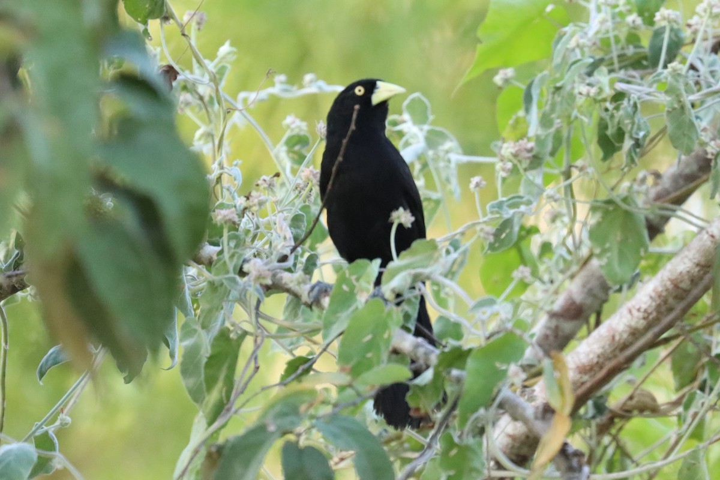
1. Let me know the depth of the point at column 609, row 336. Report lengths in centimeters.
61.6
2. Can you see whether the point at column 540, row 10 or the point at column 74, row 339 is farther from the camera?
point at column 540, row 10
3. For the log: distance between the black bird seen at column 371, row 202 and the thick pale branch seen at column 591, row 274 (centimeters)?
15.5
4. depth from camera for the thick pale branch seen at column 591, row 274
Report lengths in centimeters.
66.9
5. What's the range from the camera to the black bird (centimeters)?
73.8
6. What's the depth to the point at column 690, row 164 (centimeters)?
66.4
